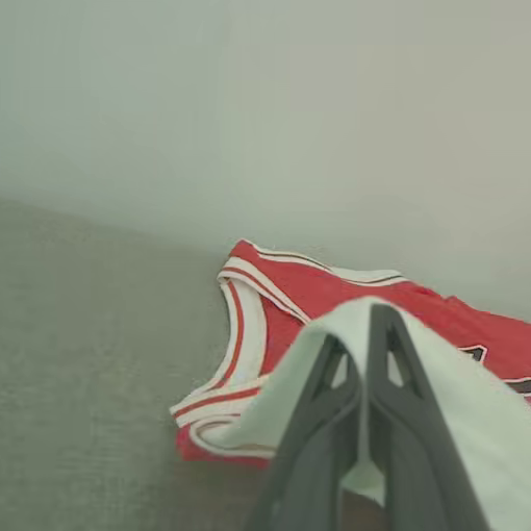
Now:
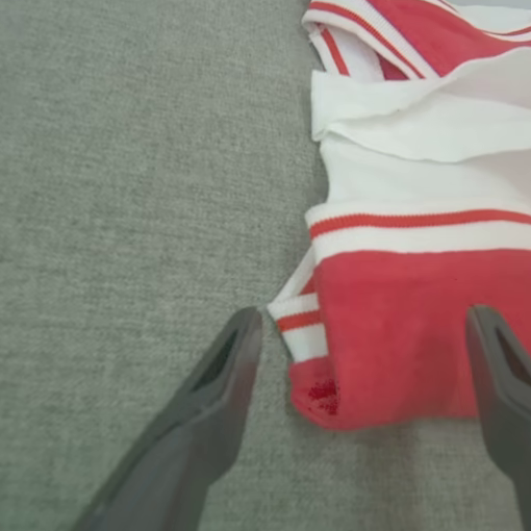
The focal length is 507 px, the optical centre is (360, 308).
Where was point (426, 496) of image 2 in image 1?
out of view
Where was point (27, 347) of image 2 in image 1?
out of view
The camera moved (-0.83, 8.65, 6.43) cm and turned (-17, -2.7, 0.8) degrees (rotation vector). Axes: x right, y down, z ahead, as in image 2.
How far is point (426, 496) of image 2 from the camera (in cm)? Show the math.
Same point in image 1: out of view, so can't triangulate
Depth ~ 11.9 cm
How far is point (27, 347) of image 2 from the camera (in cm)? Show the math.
Same point in image 1: out of view, so can't triangulate
Depth ~ 10.5 cm
